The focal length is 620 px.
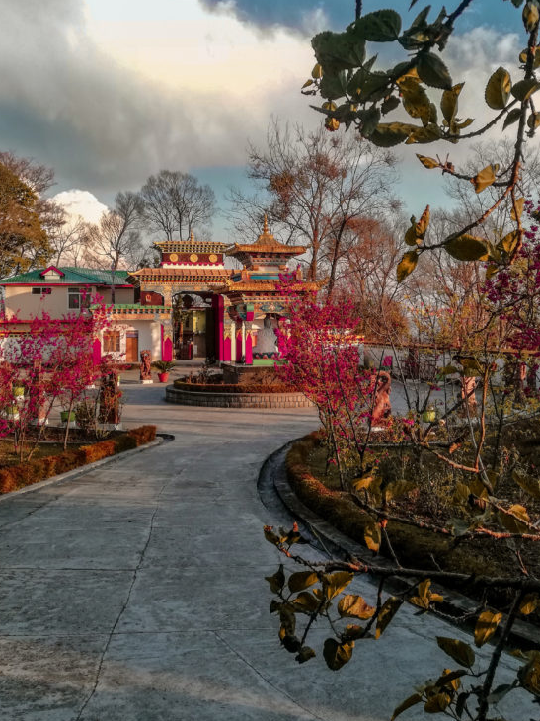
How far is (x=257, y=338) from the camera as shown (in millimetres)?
22854

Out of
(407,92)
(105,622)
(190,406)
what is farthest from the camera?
(190,406)

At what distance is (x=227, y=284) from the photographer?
23.4 m

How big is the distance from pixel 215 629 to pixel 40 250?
3021 cm

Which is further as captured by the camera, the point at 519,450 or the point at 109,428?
the point at 109,428

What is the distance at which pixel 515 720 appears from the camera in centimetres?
320

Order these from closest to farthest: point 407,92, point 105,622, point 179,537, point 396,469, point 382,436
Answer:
1. point 407,92
2. point 105,622
3. point 179,537
4. point 396,469
5. point 382,436

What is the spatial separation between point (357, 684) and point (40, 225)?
30581mm

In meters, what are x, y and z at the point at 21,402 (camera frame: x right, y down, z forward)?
(-4.14, 0.68, 10.56)

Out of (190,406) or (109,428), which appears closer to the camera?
(109,428)

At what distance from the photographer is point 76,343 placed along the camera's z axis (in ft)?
36.6

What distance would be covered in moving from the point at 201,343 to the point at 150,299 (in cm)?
597

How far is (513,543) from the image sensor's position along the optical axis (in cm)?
122

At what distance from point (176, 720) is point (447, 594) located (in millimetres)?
2116

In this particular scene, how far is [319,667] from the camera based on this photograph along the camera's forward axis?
368cm

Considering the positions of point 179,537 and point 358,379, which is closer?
point 179,537

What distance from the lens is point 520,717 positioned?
10.3 feet

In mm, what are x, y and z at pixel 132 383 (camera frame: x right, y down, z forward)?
(-5386, 864, 24795)

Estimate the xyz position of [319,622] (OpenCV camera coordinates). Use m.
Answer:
(0.32, 1.67, 4.17)

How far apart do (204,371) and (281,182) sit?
28.7ft

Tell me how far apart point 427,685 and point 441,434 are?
27.3ft

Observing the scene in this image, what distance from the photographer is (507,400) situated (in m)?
7.44

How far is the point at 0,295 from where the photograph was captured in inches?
1119
